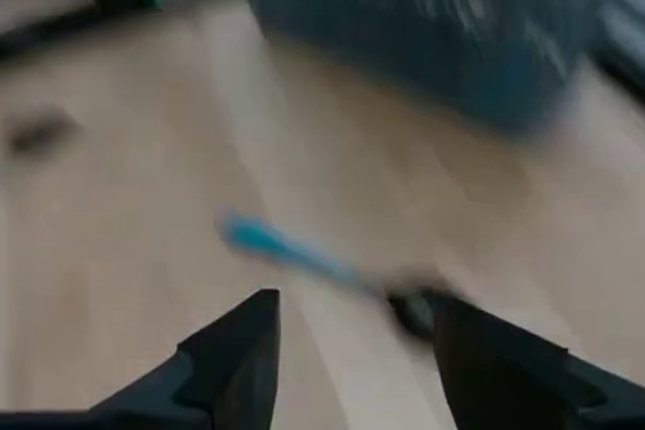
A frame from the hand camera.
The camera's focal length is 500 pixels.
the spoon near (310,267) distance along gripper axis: 209 mm
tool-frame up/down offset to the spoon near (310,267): down 92 mm
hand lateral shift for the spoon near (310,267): left 13 mm
